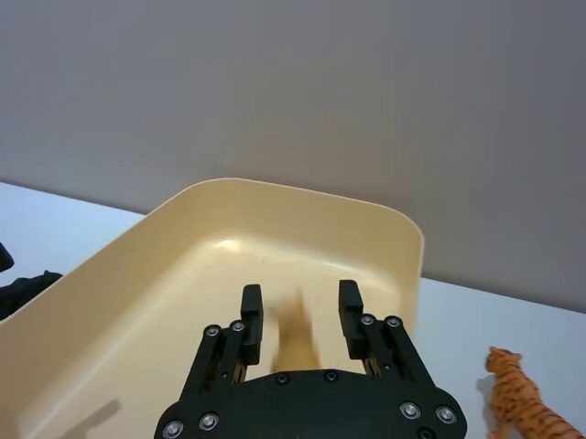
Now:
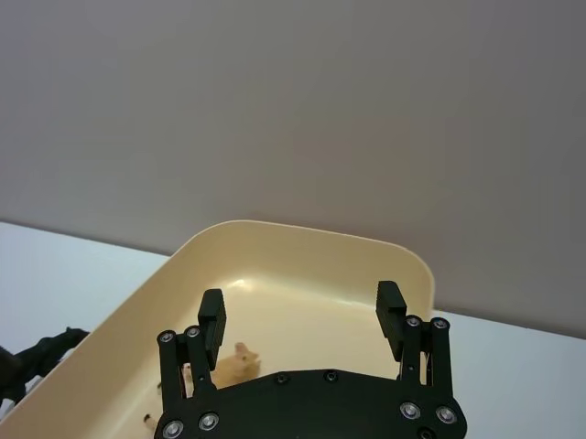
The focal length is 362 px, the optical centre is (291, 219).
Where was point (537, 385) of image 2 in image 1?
[515, 347]
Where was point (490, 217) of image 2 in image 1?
[482, 181]
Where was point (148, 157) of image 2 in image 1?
[142, 107]
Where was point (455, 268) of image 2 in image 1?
[443, 235]
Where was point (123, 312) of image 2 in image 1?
[107, 253]
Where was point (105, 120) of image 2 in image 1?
[99, 63]
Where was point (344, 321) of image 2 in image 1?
[331, 284]
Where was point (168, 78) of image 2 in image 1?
[171, 19]
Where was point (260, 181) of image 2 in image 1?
[257, 137]
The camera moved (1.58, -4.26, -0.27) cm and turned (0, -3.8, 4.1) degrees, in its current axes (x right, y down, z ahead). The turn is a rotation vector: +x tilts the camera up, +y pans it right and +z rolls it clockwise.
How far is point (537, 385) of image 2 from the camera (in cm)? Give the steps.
In image 1: (515, 347)
Lens distortion: small
Corrected for the turn = (515, 347) rotated by (0, 3.8, -4.1) degrees = (559, 335)
Parallax in y = 335 - 385 = -50 px
Pixels from centre = 335 - 219 = 116 px
Depth = (focal length × move down - pixels from centre × move ahead) / parallax = (362 × (-4.26) - 116 × (-0.27)) / (-50) = (-1542.12 - (-31.32)) / (-50) = -1510.8 / (-50) = 30.2 cm
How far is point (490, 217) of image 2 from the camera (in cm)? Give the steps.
In image 1: (482, 181)
Lens distortion: small
Corrected for the turn = (482, 181) rotated by (0, 3.8, -4.1) degrees = (510, 165)
Parallax in y = 165 - 217 = -52 px
Pixels from centre = 165 - 219 = -54 px
Depth = (focal length × move down - pixels from centre × move ahead) / parallax = (362 × (-4.26) - (-54) × (-0.27)) / (-52) = (-1542.12 - 14.58) / (-52) = -1556.7 / (-52) = 29.9 cm
